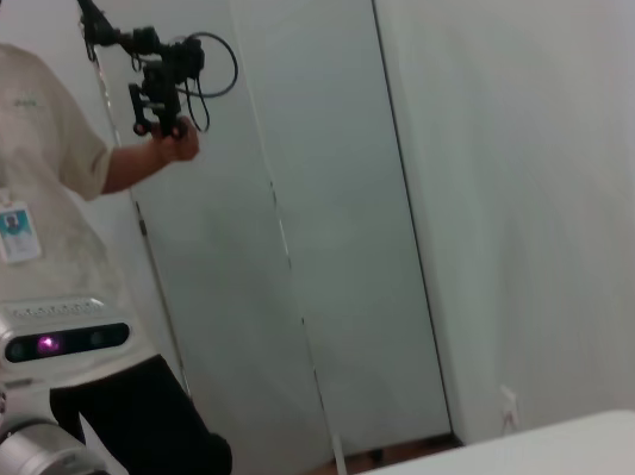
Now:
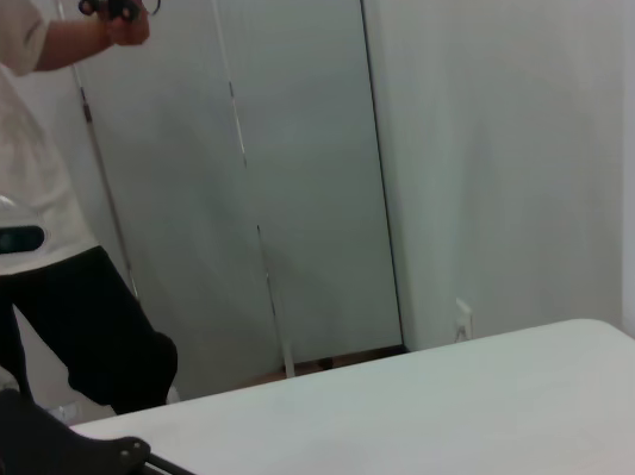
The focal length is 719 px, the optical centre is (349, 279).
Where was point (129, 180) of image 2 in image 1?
[181, 285]
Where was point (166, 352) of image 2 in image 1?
[221, 454]
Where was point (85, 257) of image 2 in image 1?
[146, 365]
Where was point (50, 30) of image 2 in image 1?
[113, 156]
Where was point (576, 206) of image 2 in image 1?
[605, 295]
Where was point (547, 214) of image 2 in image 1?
[579, 303]
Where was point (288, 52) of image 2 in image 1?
[326, 159]
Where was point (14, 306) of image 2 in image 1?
[80, 414]
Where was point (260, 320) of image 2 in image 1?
[309, 413]
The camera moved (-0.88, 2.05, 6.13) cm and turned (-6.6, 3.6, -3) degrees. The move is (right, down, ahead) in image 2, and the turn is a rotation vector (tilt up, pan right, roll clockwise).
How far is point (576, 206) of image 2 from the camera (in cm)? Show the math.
Match in image 1: (605, 295)
Lens distortion: small
Corrected for the turn = (605, 295) rotated by (6.6, -3.6, 3) degrees = (557, 225)
Shift in x = 557 - 576 = -19 px
Pixels from centre = 557 - 349 = 208 px
Depth = (focal length · move right - pixels from centre · move ahead) / shift = (719 · (-0.88) - 208 · 6.13) / (-19) = (-632.72 - 1275.04) / (-19) = -1907.76 / (-19) = 100.4 cm
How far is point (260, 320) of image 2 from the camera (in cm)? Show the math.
Match in image 1: (309, 413)
Lens distortion: small
Corrected for the turn = (309, 413) rotated by (6.6, -3.6, 3) degrees = (260, 326)
Shift in y = 326 - 320 = 6 px, too small to triangulate
Depth by eye ≈ 211.3 cm
